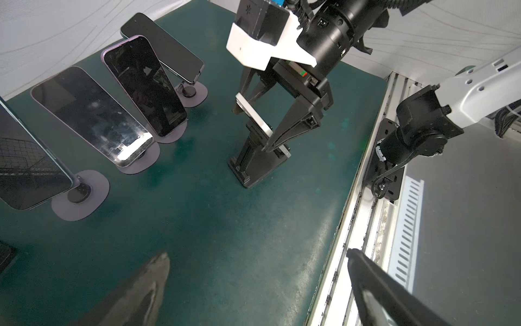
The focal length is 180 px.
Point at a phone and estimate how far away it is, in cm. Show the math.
Position in the image: (131, 60)
Endpoints: (130, 96), (164, 71)
Size in pixels = sqrt((164 - 130)**2 + (96 - 71)**2) = 42 px
True size ~ 6.7 cm
Depth = focal length * true size / size in pixels = 180 * 6.7 / 42 = 28.7 cm
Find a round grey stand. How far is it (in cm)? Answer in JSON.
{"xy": [143, 162], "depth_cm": 36.0}
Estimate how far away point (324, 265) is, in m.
0.308
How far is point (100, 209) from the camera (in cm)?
31.6
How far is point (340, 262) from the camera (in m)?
0.314
